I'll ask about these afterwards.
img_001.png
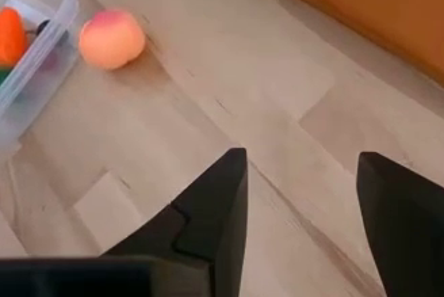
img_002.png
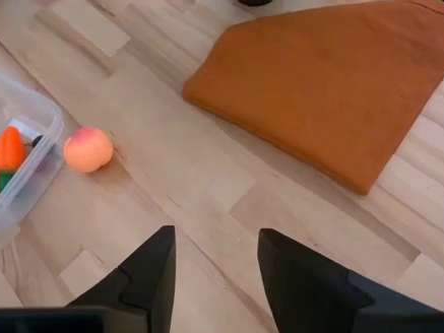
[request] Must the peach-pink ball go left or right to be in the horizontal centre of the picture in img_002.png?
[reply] Right
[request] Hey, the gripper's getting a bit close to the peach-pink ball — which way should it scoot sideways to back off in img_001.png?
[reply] Right
